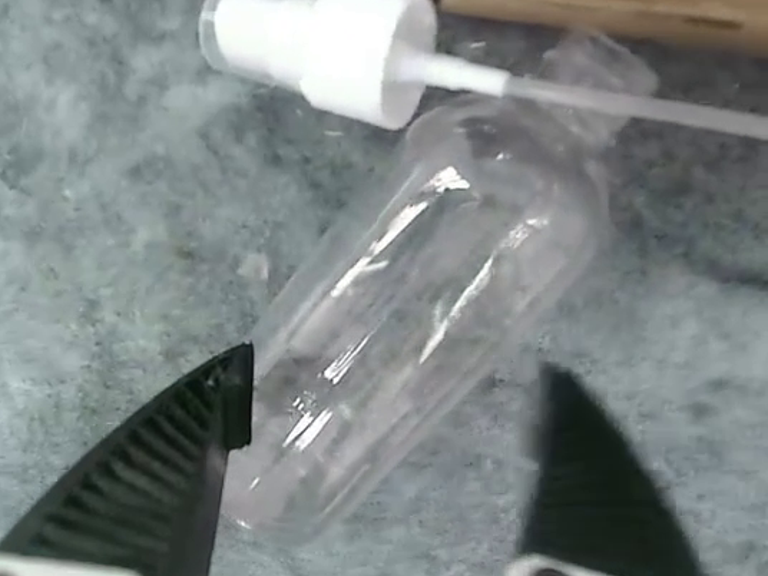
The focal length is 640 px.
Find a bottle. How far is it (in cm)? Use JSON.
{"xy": [439, 270], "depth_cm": 15.0}
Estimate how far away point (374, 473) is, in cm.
17.1
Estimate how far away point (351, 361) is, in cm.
15.9
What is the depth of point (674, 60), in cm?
13.4
